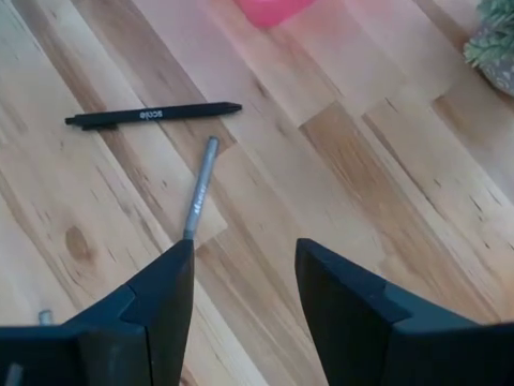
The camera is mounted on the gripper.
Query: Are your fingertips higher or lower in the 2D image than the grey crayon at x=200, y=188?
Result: In the 2D image, the fingertips appear lower than the grey crayon at x=200, y=188.
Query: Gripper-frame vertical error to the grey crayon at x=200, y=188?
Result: Go 1.4 inches down.
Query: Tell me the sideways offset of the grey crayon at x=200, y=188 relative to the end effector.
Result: From here, 0.9 inches left.
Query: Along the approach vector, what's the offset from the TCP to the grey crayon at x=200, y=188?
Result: About 6.3 inches along the axis.
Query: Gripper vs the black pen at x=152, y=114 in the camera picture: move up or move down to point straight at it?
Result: Needs to go up.
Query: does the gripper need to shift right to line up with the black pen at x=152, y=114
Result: no
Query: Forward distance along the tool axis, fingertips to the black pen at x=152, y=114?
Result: 7.4 inches.
